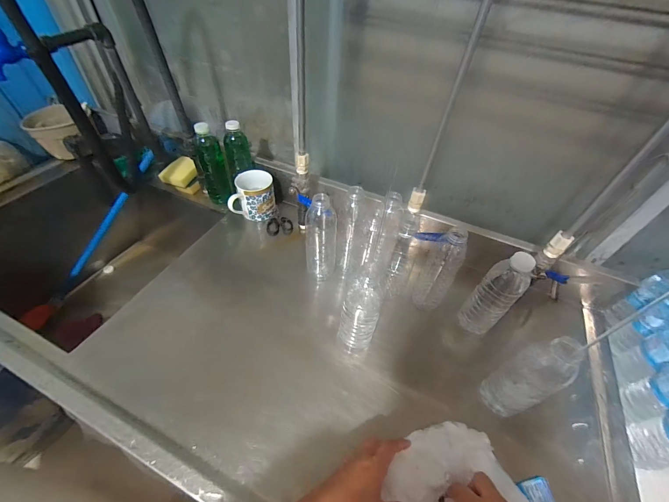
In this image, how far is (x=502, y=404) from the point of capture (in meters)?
0.439

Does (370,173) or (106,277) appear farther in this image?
(106,277)

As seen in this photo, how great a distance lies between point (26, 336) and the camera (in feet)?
1.686

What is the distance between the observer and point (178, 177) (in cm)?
77.4

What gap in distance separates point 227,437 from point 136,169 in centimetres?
76.9

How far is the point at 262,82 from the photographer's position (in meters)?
0.746

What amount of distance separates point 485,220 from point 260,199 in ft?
1.763

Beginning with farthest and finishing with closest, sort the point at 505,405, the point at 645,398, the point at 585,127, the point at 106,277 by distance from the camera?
the point at 106,277
the point at 585,127
the point at 645,398
the point at 505,405

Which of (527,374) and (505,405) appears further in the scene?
(505,405)

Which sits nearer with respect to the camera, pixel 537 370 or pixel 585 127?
pixel 537 370

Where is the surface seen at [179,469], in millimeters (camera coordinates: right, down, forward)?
(-217, 306, 413)

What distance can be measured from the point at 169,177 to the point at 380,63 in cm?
61.0

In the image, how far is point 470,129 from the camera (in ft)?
2.423

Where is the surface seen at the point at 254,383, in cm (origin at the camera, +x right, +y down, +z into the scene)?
(-14.6, 24.3, 53.9)

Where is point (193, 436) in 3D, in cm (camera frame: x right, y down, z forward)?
(-21.4, 28.3, 44.9)

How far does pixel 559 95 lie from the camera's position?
674mm

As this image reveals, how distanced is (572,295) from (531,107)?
1.456 ft

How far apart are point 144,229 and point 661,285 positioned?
1417mm

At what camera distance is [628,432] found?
1.608 ft

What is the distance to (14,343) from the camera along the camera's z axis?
1.675 feet

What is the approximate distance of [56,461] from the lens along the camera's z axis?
3.239ft

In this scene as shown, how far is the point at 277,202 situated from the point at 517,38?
664mm

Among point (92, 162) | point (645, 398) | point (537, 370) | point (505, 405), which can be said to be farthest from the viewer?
point (92, 162)
